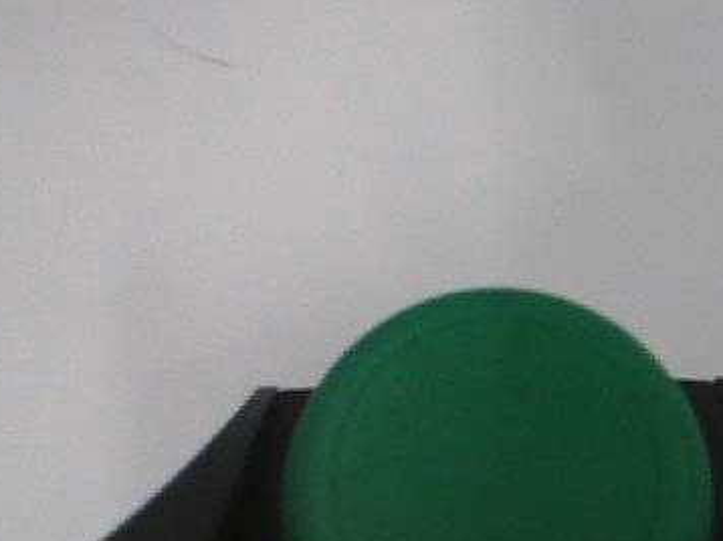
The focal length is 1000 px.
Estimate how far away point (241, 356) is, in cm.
17.2
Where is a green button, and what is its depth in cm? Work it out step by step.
Location: (499, 479)
Edge pixels: (285, 506), (711, 506)
Size in pixels = 711 − 285 = 426 px
Real size ≈ 3.4 cm
Depth = focal length × real size ÷ size in pixels = 1000 × 3.4 ÷ 426 = 8.0 cm
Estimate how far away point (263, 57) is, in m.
0.199
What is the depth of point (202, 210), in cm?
18.4
